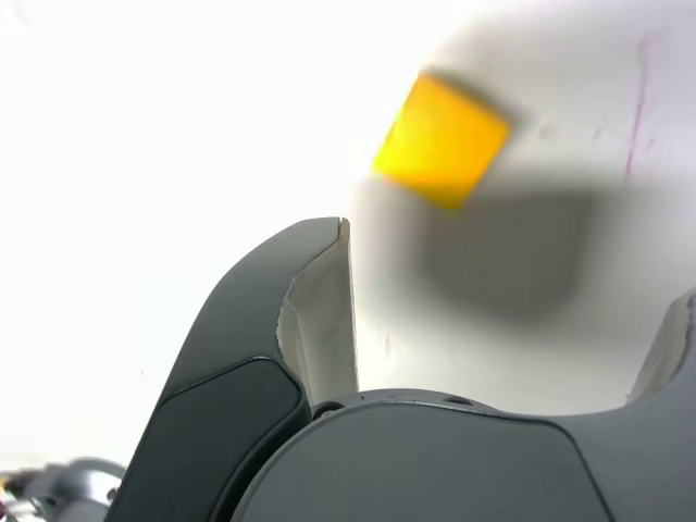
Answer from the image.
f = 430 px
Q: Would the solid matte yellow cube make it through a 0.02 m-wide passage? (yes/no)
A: No.
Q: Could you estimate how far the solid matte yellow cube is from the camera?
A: Approximately 0.164 m.
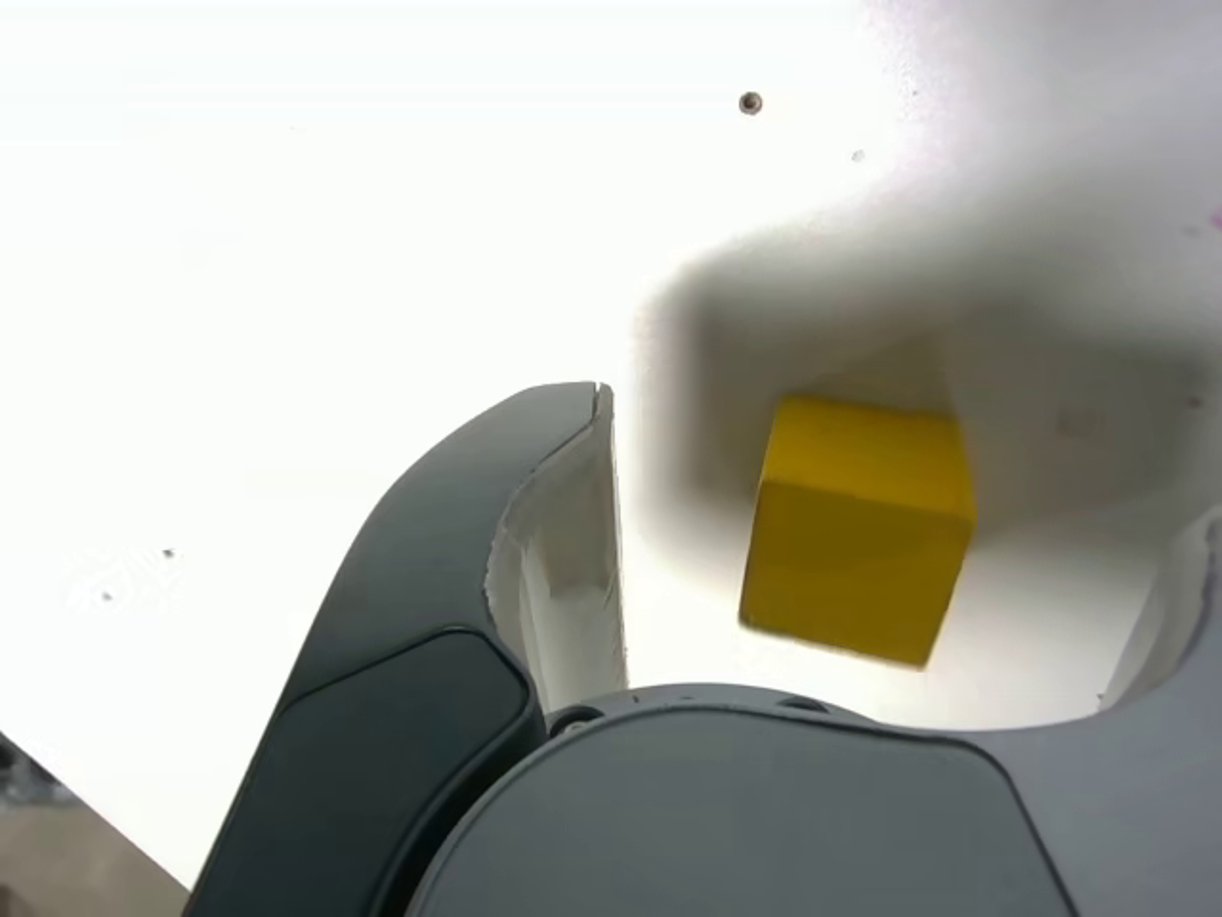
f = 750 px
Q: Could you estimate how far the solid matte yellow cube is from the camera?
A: Approximately 0.143 m.
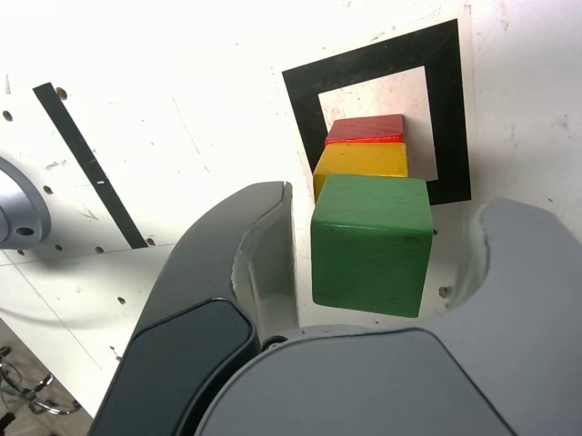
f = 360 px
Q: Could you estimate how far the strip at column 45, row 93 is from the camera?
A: Approximately 0.263 m.
